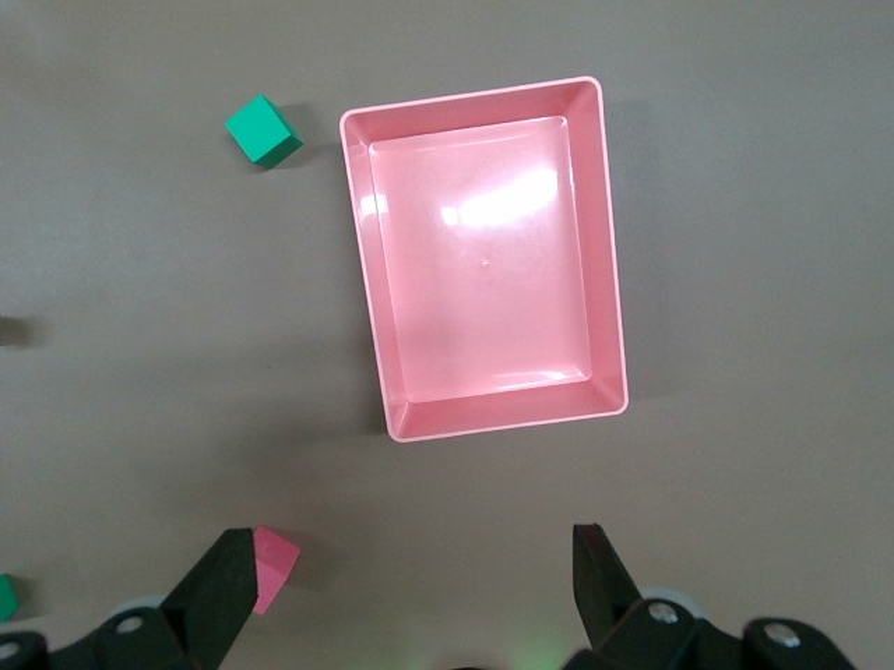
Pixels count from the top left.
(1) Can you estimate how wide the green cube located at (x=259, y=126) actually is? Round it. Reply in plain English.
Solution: Something like 5 cm.
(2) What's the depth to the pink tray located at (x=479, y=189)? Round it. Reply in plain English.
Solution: Depth: 59 cm.
